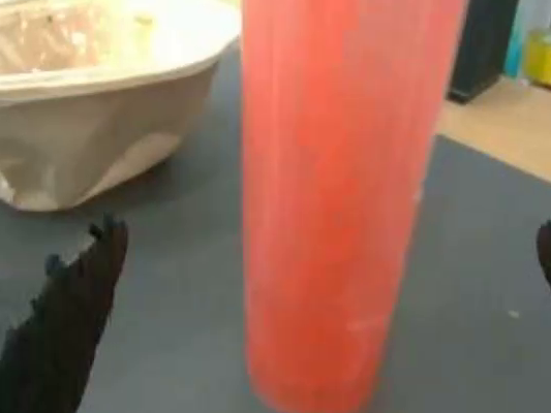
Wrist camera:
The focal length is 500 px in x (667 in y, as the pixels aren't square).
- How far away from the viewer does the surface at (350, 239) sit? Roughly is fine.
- 158 millimeters
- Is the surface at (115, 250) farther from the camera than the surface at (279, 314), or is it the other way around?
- the surface at (279, 314)
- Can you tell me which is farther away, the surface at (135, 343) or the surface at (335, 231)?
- the surface at (135, 343)
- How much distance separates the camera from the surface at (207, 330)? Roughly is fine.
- 210 millimeters
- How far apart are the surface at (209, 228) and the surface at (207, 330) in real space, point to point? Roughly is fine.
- 59 millimeters
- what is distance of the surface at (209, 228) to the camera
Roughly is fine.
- 260 millimeters
